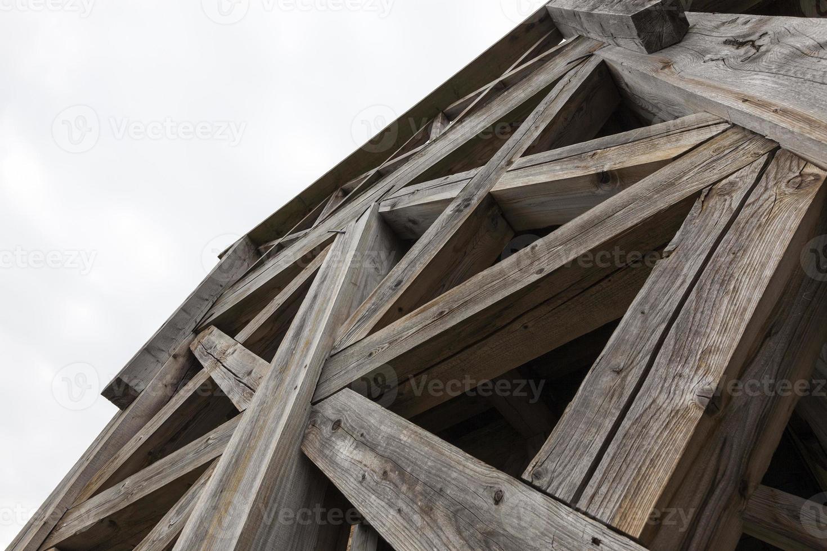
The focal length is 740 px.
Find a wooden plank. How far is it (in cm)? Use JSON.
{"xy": [536, 270], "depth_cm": 224.7}
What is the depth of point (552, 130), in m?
3.12
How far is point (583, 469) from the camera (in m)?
1.68
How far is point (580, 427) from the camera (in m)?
1.74
